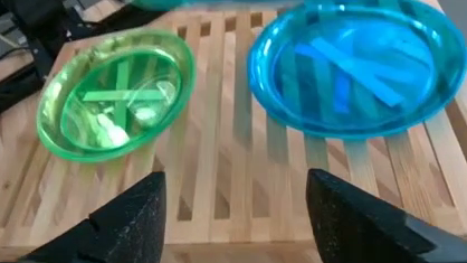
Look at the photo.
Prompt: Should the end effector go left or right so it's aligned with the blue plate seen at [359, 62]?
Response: Right.

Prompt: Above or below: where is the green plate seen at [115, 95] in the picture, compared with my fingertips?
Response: Above.

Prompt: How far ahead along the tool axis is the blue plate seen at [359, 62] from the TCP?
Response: 7.8 inches.

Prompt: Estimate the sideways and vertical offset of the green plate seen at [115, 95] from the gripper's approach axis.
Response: 3.8 inches to the left, then 1.7 inches down.

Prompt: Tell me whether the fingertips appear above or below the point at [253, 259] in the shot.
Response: Above.

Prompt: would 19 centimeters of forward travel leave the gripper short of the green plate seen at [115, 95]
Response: Yep.

